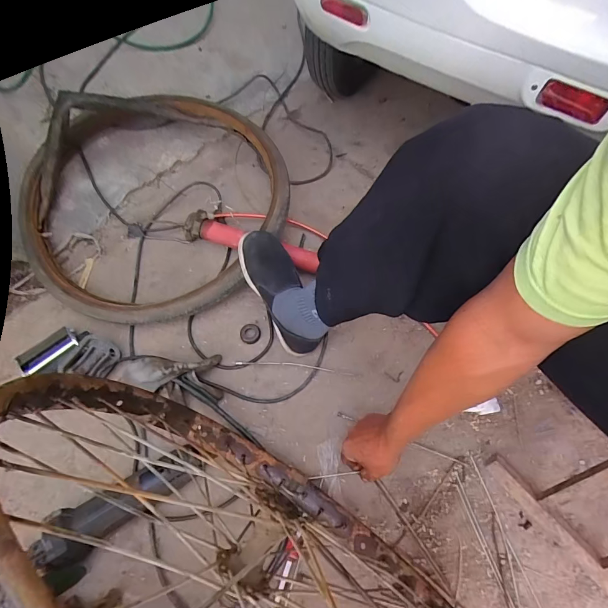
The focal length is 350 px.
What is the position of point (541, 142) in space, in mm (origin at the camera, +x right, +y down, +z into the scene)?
(207, -140, 309)

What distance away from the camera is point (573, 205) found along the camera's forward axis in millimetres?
245

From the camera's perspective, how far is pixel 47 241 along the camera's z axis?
0.77 meters

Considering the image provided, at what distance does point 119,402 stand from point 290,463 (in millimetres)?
305

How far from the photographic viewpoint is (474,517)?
0.59 m

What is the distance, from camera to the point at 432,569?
1.822 ft

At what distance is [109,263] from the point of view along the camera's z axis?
786 millimetres

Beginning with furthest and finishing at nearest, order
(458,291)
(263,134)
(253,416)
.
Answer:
(263,134), (253,416), (458,291)

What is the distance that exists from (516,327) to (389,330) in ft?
1.39

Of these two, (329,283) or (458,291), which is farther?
(329,283)

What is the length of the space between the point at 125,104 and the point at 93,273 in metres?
0.40

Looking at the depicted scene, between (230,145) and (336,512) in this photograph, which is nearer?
(336,512)

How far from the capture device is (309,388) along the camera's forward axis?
667mm

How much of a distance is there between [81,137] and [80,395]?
72.3 centimetres

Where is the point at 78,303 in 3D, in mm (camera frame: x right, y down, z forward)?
(-446, -1, 703)

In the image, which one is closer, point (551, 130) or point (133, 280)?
point (551, 130)

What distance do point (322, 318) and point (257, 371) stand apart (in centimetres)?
19.2

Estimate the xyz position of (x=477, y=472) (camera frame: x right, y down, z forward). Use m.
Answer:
(0.300, 0.292, 0.615)

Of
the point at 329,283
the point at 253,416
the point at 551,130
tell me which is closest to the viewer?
the point at 551,130

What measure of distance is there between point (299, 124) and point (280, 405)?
2.436ft

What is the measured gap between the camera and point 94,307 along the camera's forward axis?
69.3 cm

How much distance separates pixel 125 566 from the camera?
558 millimetres

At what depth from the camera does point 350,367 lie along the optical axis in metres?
0.69
